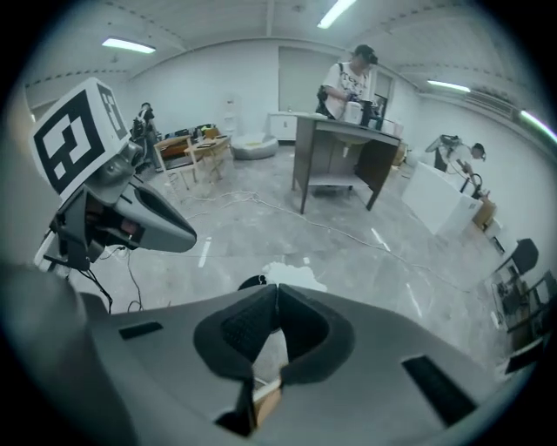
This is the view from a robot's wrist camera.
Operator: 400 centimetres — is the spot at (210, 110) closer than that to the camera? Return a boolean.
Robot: true
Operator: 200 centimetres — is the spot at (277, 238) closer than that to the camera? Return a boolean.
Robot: true
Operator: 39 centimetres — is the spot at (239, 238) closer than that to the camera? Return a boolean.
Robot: false
